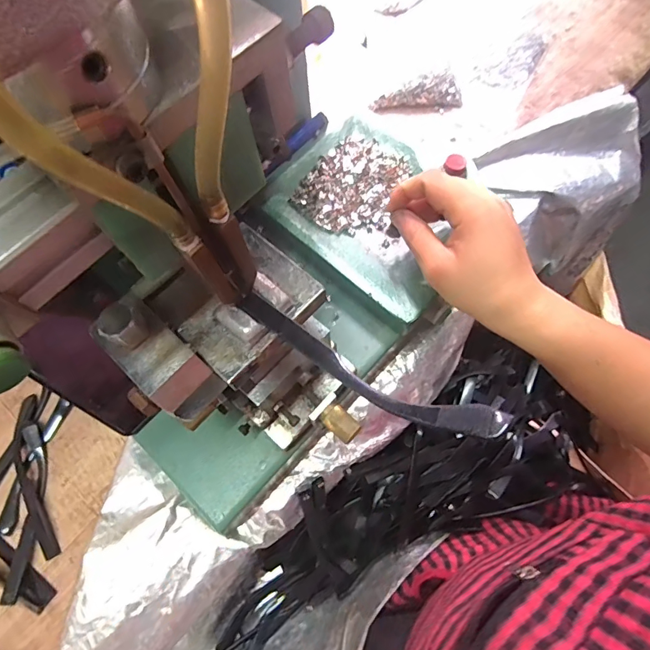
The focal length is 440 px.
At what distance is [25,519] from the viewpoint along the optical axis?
410 mm

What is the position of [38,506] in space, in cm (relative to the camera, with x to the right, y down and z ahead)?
(-26.7, 16.9, 40.6)

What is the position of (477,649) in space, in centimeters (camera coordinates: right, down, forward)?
(8.2, 17.4, 23.5)

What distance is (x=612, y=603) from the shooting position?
0.217m

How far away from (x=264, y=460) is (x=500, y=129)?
530mm

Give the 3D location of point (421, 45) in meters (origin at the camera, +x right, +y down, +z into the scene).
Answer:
(0.141, -0.409, 0.637)

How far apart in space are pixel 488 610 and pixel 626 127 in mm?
571

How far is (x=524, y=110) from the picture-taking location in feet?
2.057

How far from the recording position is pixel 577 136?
53.3 cm

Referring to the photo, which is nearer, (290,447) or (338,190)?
(290,447)

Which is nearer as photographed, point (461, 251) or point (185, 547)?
point (461, 251)

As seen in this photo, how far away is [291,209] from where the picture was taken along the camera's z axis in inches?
16.48

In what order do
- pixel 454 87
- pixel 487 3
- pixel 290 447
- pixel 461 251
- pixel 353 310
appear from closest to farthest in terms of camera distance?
pixel 461 251
pixel 290 447
pixel 353 310
pixel 454 87
pixel 487 3

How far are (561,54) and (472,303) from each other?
0.631m

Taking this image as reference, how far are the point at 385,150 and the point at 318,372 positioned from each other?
0.792ft

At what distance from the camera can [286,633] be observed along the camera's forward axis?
1.589ft

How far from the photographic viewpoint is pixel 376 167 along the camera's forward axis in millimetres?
430

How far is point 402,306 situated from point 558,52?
63.0cm

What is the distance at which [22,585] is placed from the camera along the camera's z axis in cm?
38.2

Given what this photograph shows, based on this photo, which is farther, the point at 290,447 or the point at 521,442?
the point at 521,442

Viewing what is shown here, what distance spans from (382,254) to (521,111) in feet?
1.278

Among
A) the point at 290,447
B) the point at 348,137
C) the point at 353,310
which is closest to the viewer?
the point at 290,447

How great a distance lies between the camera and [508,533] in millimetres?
424
